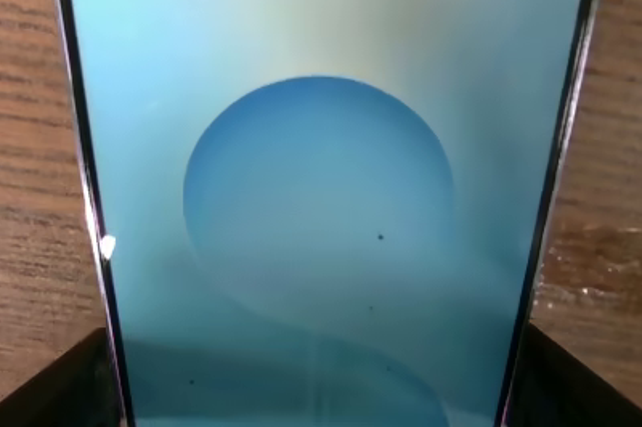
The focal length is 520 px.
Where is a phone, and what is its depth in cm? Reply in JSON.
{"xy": [328, 29], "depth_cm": 6.8}
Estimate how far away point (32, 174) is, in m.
0.086
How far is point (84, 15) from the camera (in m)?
0.066
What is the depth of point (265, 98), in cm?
7.1
